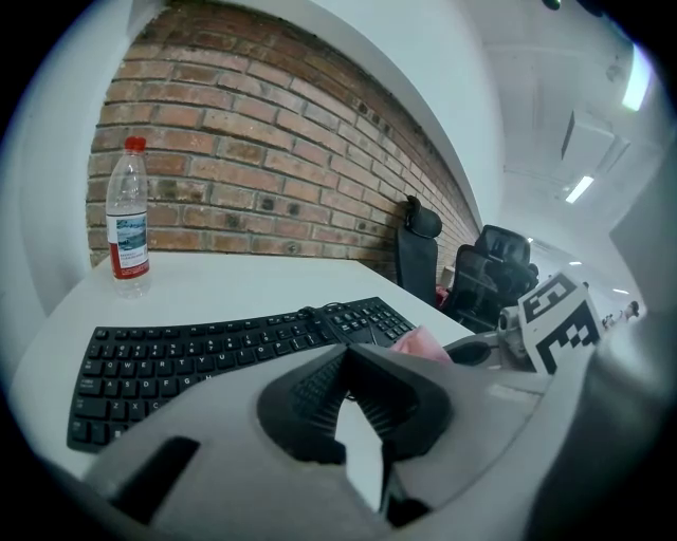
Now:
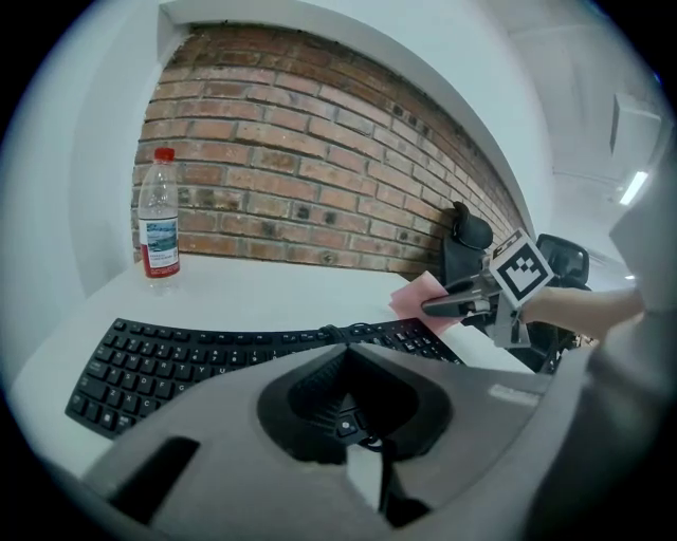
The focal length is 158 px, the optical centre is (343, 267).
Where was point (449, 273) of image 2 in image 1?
[402, 259]
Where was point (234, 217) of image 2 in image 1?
[197, 209]
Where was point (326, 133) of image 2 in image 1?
[293, 126]
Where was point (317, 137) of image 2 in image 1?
[284, 130]
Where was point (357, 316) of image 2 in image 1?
[328, 299]
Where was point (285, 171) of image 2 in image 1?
[250, 162]
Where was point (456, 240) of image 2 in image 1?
[409, 229]
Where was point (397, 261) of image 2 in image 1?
[356, 249]
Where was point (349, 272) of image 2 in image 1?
[314, 261]
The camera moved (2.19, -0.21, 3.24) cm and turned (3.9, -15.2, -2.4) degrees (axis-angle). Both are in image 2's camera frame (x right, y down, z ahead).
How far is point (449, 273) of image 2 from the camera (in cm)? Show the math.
Match in image 1: (402, 259)
Lens distortion: too large to triangulate
Depth ≈ 46.7 cm
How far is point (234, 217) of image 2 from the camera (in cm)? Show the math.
Match in image 1: (197, 209)
Lens distortion: too large to triangulate
Depth ≈ 35.0 cm
